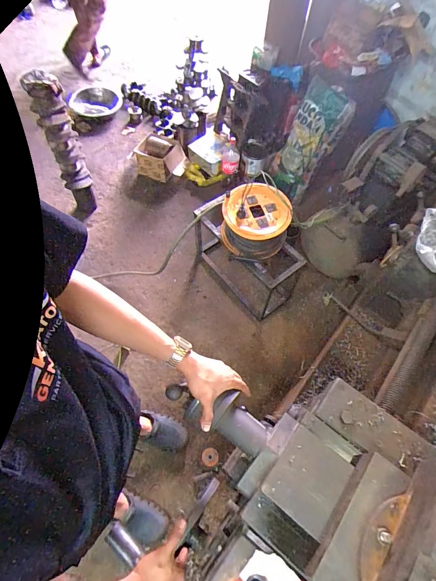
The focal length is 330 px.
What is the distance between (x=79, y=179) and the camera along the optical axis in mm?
1729

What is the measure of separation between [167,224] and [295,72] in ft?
3.391

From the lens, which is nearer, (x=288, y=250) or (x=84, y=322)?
(x=84, y=322)

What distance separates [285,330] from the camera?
1.651 m

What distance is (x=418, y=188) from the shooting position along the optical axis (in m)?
1.235

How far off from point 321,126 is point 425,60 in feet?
2.009

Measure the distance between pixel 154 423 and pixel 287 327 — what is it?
0.758m

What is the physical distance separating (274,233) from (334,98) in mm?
907

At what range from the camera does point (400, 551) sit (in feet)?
1.465

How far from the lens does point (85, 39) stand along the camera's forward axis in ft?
7.457

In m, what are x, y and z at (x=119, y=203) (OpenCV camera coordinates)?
(-0.588, -0.517, 1.990)

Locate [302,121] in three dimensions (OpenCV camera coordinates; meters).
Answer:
(0.430, -0.864, 1.706)

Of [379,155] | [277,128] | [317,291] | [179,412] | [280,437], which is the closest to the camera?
[280,437]

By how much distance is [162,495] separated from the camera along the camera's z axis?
1278 mm

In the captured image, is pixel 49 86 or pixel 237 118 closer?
pixel 49 86

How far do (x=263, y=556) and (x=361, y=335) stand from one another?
86.2 cm

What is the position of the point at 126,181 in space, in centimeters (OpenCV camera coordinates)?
(-56.1, -66.5, 203.9)

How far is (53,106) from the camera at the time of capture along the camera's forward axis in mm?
1423

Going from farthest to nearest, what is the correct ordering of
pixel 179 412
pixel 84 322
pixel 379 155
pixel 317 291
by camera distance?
pixel 317 291 → pixel 179 412 → pixel 379 155 → pixel 84 322

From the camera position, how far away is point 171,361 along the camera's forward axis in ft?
1.867

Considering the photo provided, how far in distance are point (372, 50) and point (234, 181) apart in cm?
91.7

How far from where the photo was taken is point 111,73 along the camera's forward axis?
2.425m

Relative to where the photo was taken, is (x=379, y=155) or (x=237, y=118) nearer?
(x=379, y=155)
